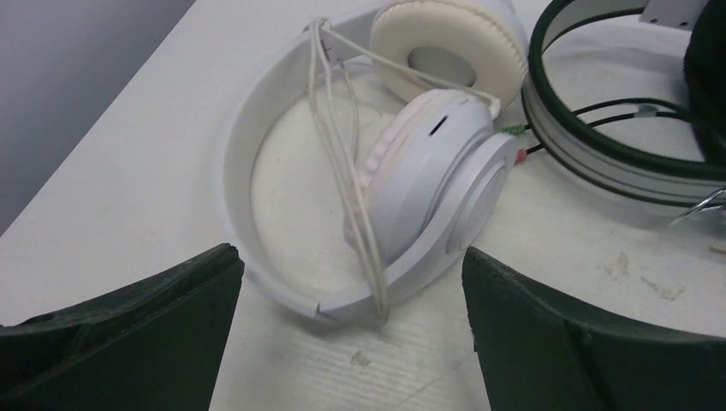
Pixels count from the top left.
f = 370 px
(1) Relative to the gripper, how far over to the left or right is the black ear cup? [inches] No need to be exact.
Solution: right by 8 inches
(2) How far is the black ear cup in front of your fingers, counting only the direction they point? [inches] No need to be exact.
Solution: about 5 inches
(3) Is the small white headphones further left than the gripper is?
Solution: no
